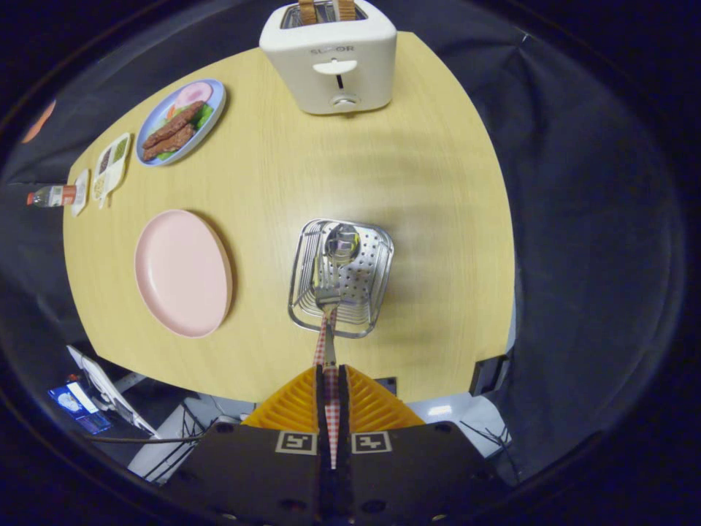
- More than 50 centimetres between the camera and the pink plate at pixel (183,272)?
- No
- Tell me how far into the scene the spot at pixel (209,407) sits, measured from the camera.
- Approximately 118.6 centimetres
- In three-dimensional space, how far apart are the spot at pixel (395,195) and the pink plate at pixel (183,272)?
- Approximately 32.9 centimetres
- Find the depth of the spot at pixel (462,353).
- Approximately 28.7 centimetres
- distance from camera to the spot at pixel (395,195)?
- Approximately 27.4 centimetres
